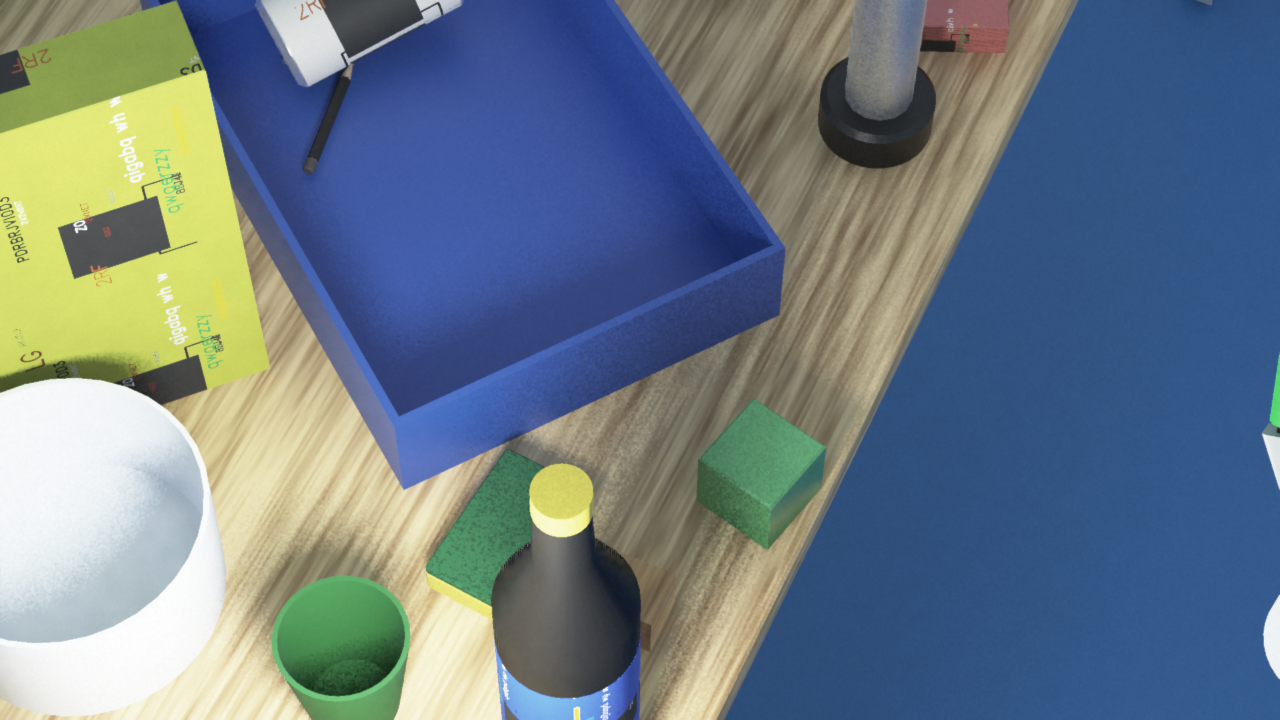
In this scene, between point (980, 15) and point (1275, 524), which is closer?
point (980, 15)

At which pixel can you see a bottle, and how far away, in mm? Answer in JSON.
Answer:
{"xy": [566, 613], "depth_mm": 1318}

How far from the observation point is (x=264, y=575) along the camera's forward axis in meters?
1.573

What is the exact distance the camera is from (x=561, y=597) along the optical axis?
1312 mm

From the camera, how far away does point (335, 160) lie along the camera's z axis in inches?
67.92

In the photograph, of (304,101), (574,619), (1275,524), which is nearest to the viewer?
(574,619)

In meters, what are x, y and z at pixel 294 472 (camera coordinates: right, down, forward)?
(-0.207, 0.068, 1.609)

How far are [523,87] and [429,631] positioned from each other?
1.295ft

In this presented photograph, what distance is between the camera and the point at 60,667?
146.7 centimetres

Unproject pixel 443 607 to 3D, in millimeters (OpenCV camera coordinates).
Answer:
(-115, 144, 1563)

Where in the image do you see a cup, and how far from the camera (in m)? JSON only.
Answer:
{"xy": [343, 649], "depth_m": 1.531}

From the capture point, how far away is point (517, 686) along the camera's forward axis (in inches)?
54.32

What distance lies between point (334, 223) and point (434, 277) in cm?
7.7

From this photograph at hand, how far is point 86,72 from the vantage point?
4.563ft

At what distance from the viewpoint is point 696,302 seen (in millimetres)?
1603

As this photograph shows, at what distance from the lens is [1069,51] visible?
2.814 m

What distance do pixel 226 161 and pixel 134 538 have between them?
0.844 ft

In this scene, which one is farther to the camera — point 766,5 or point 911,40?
point 766,5

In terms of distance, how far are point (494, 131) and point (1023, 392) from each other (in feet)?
3.258
